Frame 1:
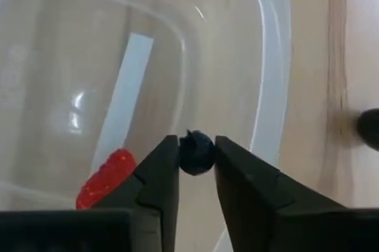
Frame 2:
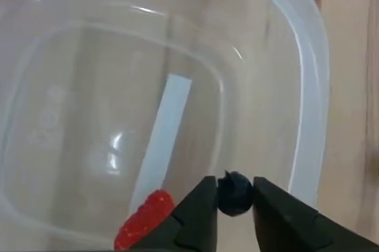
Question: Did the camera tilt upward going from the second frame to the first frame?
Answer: No.

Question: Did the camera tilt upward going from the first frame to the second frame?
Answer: Yes.

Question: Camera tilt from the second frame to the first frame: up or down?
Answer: Down.

